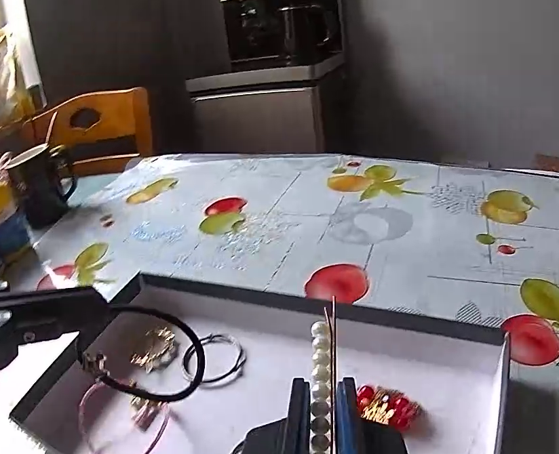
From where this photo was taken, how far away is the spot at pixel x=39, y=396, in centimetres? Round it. 25 centimetres
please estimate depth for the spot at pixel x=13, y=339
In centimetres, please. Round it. 14 centimetres
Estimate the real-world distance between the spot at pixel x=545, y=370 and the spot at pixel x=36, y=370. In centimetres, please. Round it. 42 centimetres
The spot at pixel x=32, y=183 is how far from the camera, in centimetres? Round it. 57 centimetres
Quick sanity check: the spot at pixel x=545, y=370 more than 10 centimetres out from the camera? Yes
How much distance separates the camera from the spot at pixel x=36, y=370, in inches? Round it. 13 inches
